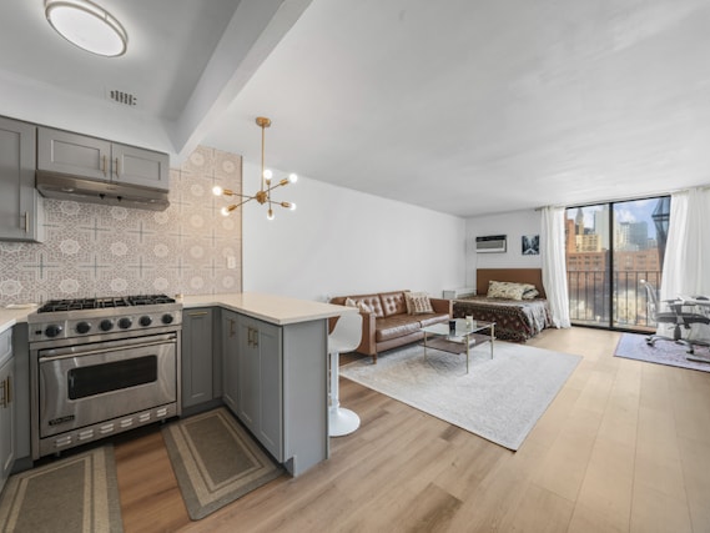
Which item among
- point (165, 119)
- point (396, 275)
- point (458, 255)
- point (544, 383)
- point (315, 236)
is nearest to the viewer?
point (165, 119)

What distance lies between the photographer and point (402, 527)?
1398 millimetres

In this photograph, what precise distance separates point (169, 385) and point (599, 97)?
393 cm

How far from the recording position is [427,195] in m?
5.17

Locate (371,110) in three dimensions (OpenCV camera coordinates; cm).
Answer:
(12, -128, 234)

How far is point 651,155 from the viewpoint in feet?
11.3

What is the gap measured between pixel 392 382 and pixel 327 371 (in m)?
1.50

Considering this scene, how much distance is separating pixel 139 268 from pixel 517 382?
3.98 metres

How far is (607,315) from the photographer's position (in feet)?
19.3

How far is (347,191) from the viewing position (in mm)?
4653

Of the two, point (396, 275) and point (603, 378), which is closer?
point (603, 378)

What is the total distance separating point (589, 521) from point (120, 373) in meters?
2.91

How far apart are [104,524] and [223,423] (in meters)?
0.90

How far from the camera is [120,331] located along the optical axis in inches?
73.7

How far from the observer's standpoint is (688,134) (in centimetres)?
292

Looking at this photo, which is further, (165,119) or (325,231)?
(325,231)

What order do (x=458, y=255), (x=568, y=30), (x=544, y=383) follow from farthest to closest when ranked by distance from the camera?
1. (x=458, y=255)
2. (x=544, y=383)
3. (x=568, y=30)

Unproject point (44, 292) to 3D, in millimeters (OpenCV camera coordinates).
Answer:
(-2450, 206, 2054)

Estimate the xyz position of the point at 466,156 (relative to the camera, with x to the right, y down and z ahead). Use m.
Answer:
(1.27, -1.28, 3.38)

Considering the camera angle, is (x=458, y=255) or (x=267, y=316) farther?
(x=458, y=255)

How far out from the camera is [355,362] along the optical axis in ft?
12.3

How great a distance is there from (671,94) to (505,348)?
10.9 ft

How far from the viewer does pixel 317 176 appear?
4045mm
